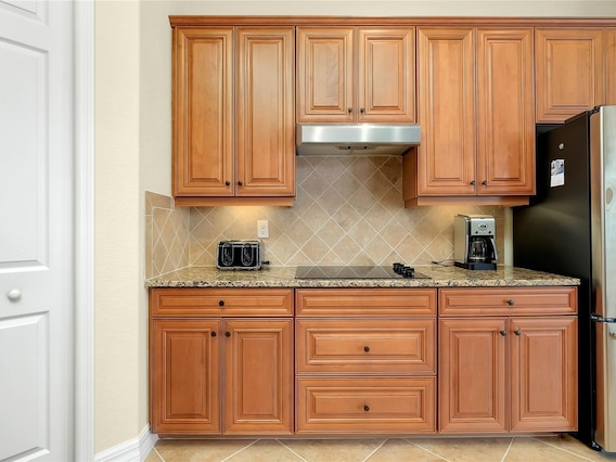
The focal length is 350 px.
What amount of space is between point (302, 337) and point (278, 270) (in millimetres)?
606

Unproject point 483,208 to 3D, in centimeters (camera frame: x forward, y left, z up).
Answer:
(251, -126, 16)

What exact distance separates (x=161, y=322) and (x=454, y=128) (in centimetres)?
203

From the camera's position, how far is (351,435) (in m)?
1.94

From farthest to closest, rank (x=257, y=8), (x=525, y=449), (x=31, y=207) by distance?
(x=257, y=8), (x=525, y=449), (x=31, y=207)

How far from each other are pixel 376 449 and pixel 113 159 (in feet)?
6.60

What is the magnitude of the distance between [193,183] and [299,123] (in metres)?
0.75

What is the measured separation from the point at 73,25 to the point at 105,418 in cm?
188

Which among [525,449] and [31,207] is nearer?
[31,207]

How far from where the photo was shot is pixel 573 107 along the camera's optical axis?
2.14 meters

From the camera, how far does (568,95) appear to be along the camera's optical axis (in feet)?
7.01

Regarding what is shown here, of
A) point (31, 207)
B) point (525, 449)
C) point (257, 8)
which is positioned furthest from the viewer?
point (257, 8)

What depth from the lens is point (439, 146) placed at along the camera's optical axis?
215cm

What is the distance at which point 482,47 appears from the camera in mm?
2133

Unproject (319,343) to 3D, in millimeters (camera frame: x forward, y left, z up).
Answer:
(1855, -61, -595)

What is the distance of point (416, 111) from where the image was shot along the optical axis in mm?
2136

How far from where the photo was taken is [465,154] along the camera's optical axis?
2143 millimetres

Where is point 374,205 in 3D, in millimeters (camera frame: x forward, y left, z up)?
(2513, -480, 183)

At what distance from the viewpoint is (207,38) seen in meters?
2.13

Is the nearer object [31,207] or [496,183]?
[31,207]

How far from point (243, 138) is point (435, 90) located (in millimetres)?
1213

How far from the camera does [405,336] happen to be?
6.08 ft

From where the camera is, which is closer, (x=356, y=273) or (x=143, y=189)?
(x=143, y=189)
